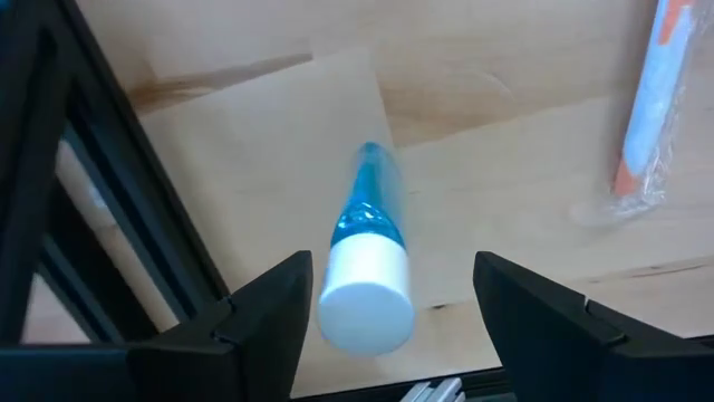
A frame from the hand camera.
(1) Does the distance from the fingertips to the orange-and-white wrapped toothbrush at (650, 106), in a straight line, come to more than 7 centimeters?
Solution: yes
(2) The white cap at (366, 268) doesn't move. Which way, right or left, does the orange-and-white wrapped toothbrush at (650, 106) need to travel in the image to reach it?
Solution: left
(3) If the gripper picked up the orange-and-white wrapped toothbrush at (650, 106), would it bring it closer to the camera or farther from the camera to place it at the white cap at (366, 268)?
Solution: closer
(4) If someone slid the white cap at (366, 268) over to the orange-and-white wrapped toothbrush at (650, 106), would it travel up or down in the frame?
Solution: up
